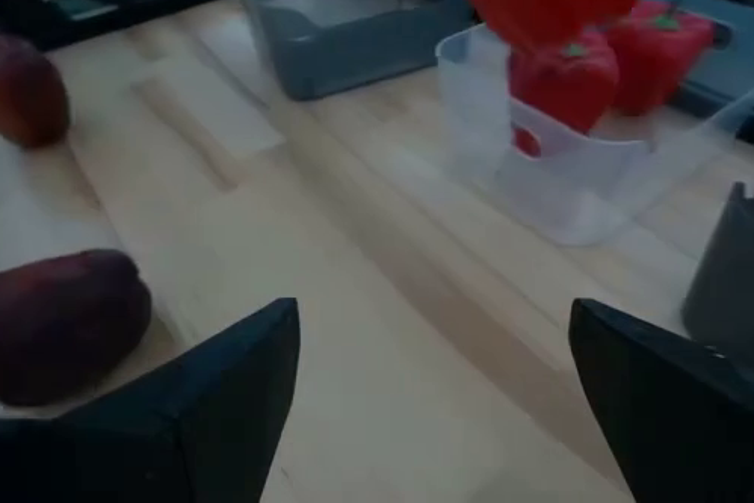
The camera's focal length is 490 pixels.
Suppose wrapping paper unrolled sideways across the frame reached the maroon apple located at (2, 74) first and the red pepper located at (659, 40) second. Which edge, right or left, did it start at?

left

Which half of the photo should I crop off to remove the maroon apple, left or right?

left

